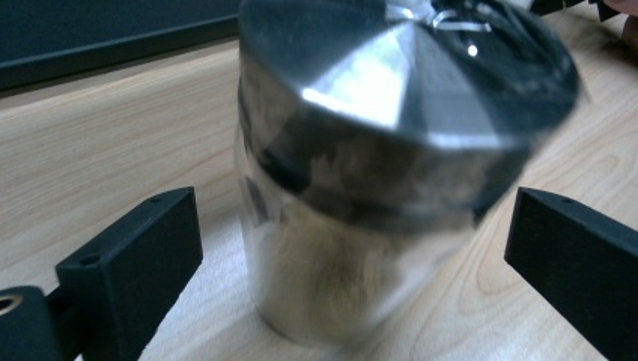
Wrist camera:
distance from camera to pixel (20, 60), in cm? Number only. 18.0
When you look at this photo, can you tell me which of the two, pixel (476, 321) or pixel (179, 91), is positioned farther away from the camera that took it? pixel (179, 91)
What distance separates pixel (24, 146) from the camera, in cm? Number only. 16.3
